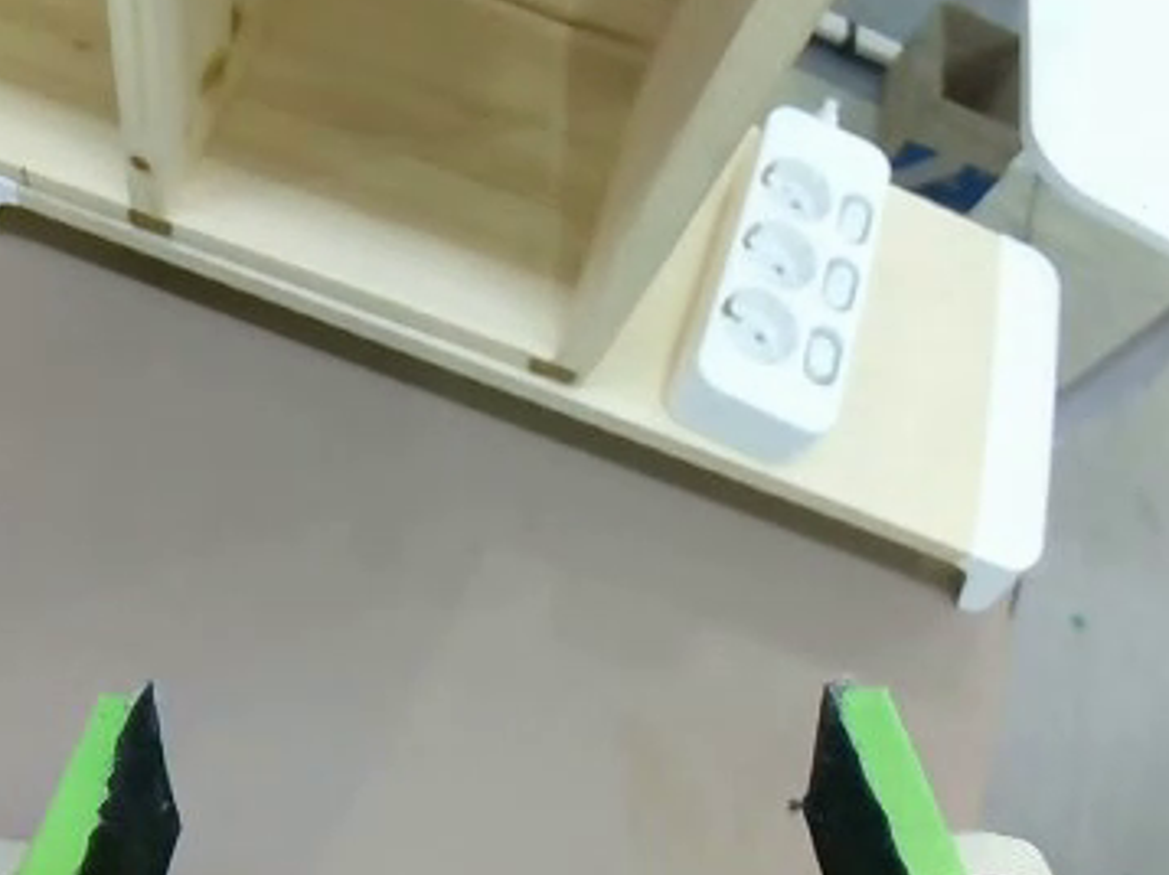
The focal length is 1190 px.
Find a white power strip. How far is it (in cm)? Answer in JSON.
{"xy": [765, 364], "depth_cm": 50.2}
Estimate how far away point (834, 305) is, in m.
0.525
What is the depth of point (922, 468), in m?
0.542
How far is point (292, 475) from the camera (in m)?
0.537
